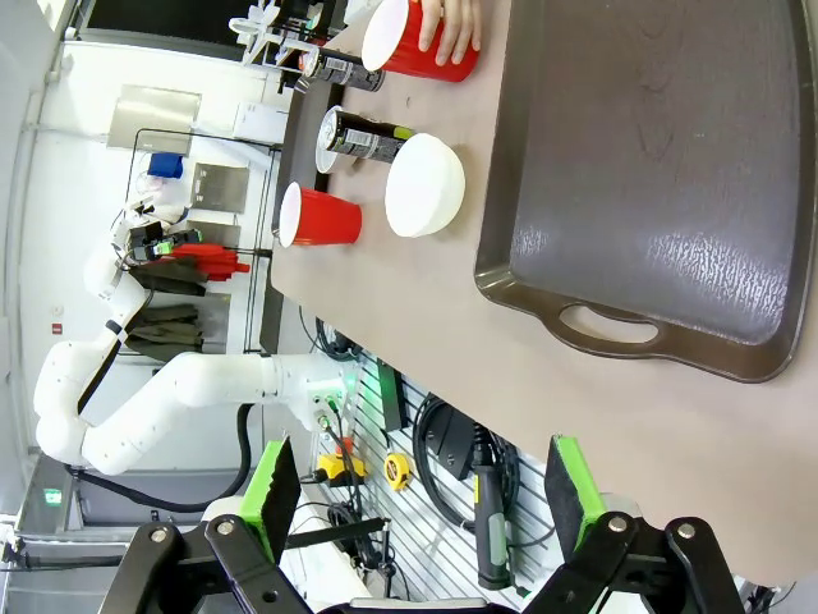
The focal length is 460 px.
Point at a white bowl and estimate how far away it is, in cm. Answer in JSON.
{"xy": [427, 178], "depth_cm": 45.6}
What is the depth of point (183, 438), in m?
4.32
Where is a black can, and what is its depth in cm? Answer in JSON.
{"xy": [350, 134], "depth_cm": 52.9}
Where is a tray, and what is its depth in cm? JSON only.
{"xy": [652, 195], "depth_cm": 29.0}
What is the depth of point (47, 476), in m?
3.29
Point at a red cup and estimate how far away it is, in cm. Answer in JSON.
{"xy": [316, 218], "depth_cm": 65.2}
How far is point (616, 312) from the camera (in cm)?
31.7
